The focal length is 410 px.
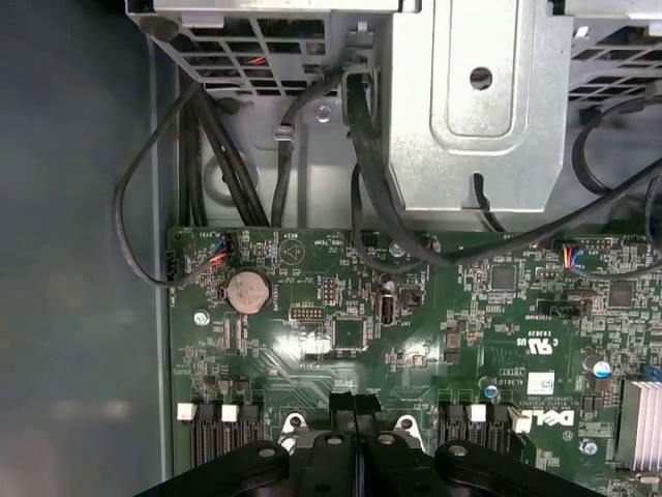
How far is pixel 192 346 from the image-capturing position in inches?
8.04

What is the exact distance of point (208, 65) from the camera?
156 millimetres

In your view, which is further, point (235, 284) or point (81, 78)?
point (235, 284)

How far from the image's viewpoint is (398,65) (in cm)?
11.0

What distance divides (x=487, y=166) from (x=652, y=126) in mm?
157

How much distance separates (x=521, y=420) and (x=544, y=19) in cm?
16.2

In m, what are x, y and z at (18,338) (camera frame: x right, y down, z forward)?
(-0.082, 0.022, 0.106)

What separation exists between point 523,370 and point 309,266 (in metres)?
0.120

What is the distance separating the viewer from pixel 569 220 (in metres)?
0.184

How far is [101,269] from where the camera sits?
14.6 centimetres

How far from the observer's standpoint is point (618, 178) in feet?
0.684

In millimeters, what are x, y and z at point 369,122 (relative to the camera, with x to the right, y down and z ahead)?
(12, -40, 124)

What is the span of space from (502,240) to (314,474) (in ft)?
0.455

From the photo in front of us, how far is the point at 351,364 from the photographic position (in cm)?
20.5

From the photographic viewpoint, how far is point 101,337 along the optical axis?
0.481 ft

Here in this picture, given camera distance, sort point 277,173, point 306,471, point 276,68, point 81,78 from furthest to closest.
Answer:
1. point 277,173
2. point 276,68
3. point 81,78
4. point 306,471

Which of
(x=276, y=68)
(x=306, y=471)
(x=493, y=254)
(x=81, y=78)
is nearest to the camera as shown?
(x=306, y=471)

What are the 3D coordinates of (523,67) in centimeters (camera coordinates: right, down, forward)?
(5.2, -5.0, 11.0)

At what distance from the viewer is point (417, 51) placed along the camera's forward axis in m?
0.110

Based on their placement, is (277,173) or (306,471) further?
(277,173)

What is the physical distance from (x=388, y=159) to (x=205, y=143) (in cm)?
12.9

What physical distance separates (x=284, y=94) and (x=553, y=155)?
126 mm

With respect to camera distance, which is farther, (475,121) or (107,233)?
(107,233)
